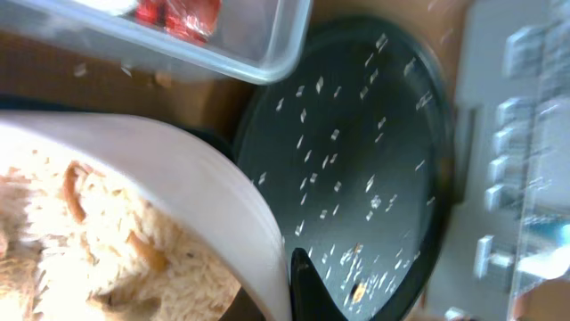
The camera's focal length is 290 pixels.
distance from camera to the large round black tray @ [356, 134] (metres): 0.31
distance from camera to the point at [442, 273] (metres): 0.43
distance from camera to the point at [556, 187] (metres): 0.46
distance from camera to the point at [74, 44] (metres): 0.16
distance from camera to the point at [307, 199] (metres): 0.28
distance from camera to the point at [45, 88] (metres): 0.16
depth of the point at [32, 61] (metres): 0.15
